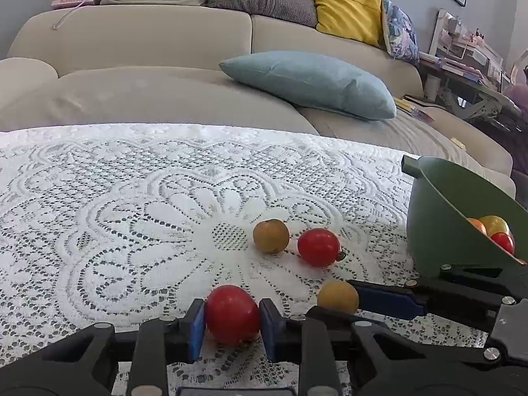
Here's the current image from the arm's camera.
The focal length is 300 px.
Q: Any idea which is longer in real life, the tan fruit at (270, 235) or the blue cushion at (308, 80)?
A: The blue cushion.
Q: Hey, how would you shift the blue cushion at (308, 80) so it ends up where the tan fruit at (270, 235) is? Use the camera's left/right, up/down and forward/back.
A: Left by 15.0 centimeters, then down by 37.2 centimeters, then back by 42.0 centimeters.
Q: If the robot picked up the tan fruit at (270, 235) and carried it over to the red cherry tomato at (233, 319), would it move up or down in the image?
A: Down.
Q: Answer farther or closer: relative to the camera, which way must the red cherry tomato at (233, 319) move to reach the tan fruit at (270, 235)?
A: Farther.
